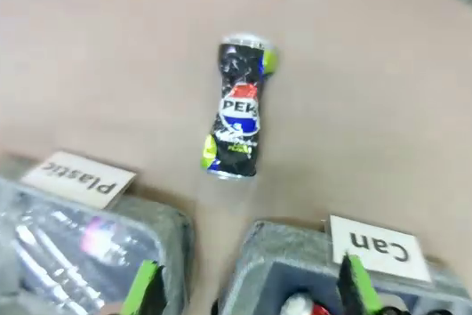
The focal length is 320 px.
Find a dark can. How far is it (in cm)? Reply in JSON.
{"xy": [237, 109], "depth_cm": 27.8}
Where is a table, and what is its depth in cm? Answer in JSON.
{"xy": [385, 94], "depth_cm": 30.6}
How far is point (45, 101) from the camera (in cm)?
33.9
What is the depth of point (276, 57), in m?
0.309
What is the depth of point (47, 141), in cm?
35.0
